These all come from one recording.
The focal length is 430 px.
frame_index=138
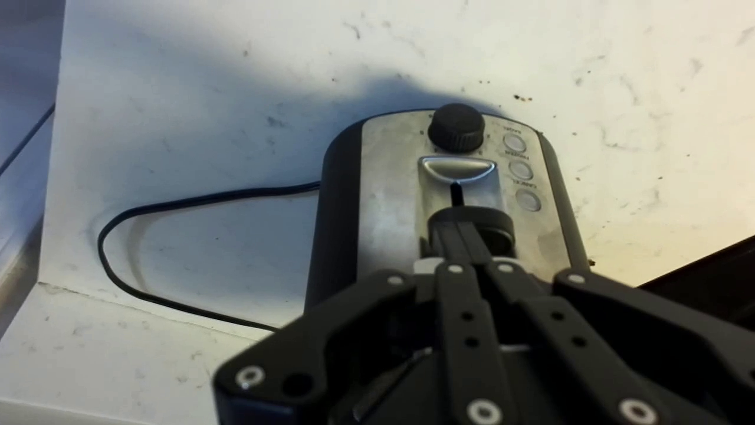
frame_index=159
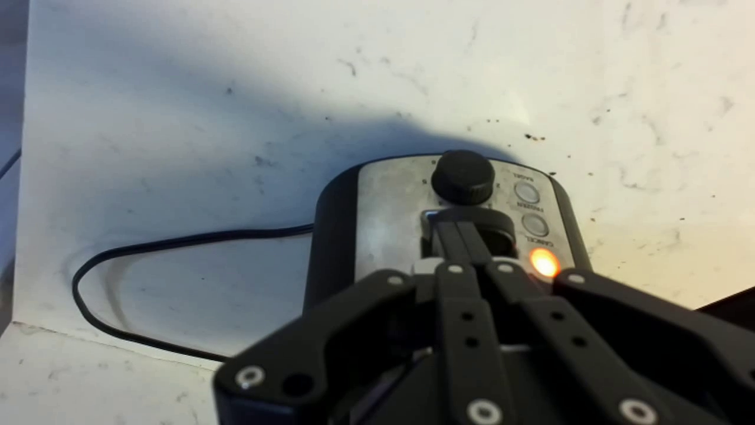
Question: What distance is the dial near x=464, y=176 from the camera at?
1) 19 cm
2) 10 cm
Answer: 1

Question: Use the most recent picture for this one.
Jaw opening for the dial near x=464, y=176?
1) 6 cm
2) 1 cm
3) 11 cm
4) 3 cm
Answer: 4

